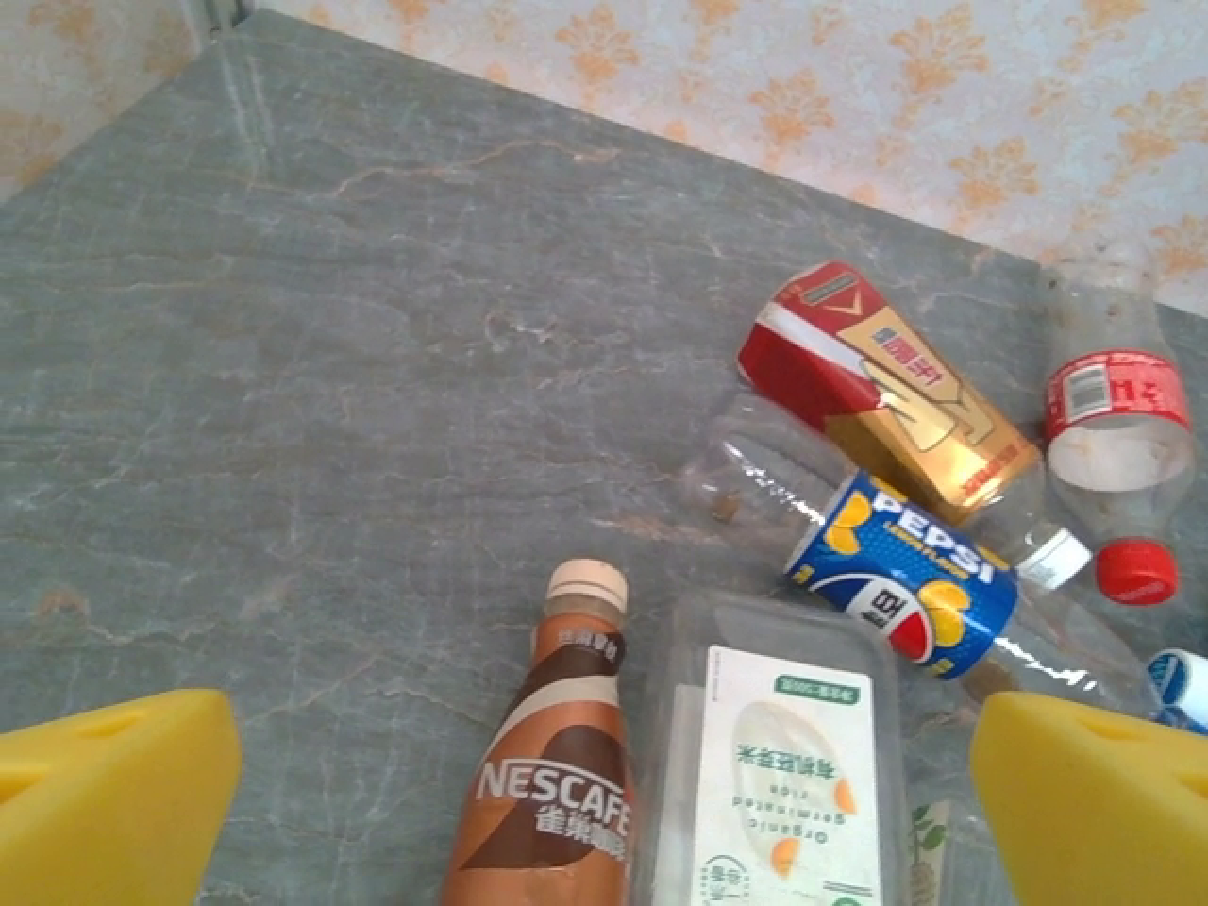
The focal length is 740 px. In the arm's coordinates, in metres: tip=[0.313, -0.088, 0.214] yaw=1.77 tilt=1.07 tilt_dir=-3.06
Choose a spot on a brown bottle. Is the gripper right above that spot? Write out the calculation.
Brown bottle: pixel (548, 816)
Spot straight below the gripper: (507, 862)
Gap right in the picture ≈ 0.012 m
Gap up in the picture ≈ 0.012 m
Picture right, in the arm's axes = (cos(yaw), sin(yaw)) = (cos(1.77), sin(1.77)) = (-0.198, 0.980)
Picture up, in the arm's axes = (-sin(yaw), cos(yaw)) = (-0.980, -0.198)
Move = gap right × picture right + gap up × picture up = 0.012 × (-0.198, 0.980) + 0.012 × (-0.980, -0.198) = (-0.014, 0.009) m
Goal = tip + move = (0.313, -0.088) + (-0.014, 0.009) = (0.299, -0.079) m
Distance to move = √((-0.014)² + 0.009²) = 0.017 m
Lined up (within 0.02 m)? 0.017 < 0.02, so yes
